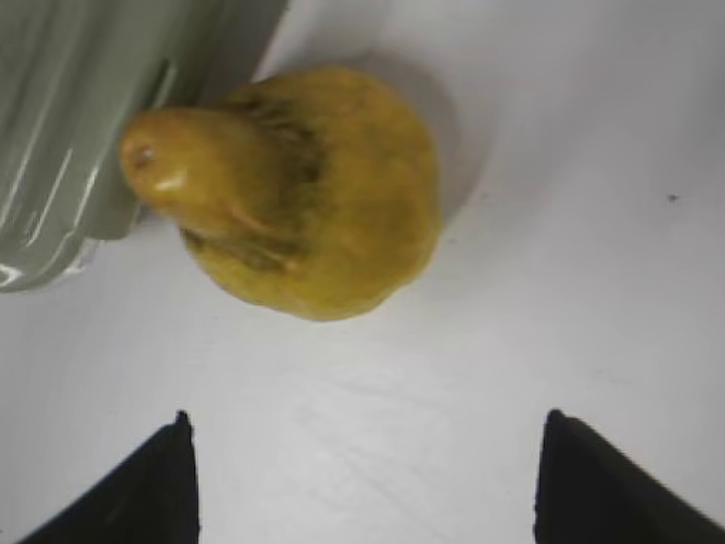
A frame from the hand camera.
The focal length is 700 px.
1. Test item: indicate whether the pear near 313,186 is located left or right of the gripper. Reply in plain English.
To bring the tool in line with the pear near 313,186, nudge it left.
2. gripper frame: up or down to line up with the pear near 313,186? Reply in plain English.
In the end effector's frame, pointing straight at the pear near 313,186 requires the gripper to move up.
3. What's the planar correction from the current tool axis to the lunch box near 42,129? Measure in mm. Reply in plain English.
The sideways and vertical offset from the gripper's axis to the lunch box near 42,129 is 82 mm left and 42 mm up.
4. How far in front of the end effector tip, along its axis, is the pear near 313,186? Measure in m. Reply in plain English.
Counting only the direction the gripper points, the pear near 313,186 is ahead of the jaw tips by 0.065 m.
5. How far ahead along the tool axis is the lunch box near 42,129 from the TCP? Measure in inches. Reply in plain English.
Depth-wise, along the approach, the lunch box near 42,129 lies in front of the fingers by 3.5 in.
